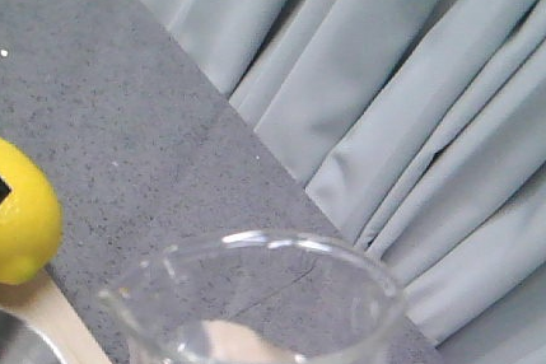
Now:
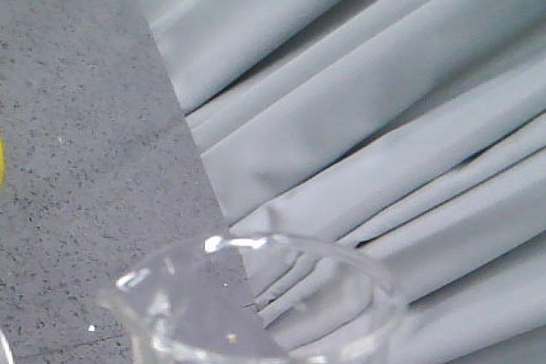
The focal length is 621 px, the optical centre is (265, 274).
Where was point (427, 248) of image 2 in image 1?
[507, 133]
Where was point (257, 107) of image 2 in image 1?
[289, 62]
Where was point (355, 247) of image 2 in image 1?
[431, 162]
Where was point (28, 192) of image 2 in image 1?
[101, 220]
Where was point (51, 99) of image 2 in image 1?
[95, 130]
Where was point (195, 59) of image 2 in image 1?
[217, 41]
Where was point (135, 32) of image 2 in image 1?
[155, 40]
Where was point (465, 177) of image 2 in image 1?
[521, 44]
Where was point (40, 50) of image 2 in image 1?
[71, 90]
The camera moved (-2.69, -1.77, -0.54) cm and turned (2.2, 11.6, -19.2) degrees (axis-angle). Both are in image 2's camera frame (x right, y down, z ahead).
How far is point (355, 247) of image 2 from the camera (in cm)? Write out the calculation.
Match in image 1: (431, 162)
Lens distortion: small
With the camera's turn undone = (431, 162) rotated by (-2.2, -11.6, 19.2) degrees = (326, 228)
Disparity in x = 326 - 355 = -29 px
Pixels from centre = 326 - 265 = 61 px
Depth = (focal length × move right - pixels from centre × move ahead) / disparity = (621 × (-2.69) - 61 × (-0.54)) / (-29) = (-1670.49 - (-32.94)) / (-29) = -1637.55 / (-29) = 56.5 cm
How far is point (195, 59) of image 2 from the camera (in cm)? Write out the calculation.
Match in image 1: (217, 41)
Lens distortion: small
With the camera's turn undone = (217, 41) rotated by (-2.2, -11.6, 19.2) degrees = (168, 39)
Disparity in x = 168 - 195 = -27 px
Pixels from centre = 168 - 265 = -97 px
Depth = (focal length × move right - pixels from centre × move ahead) / disparity = (621 × (-2.69) - (-97) × (-0.54)) / (-27) = (-1670.49 - 52.38) / (-27) = -1722.87 / (-27) = 63.8 cm
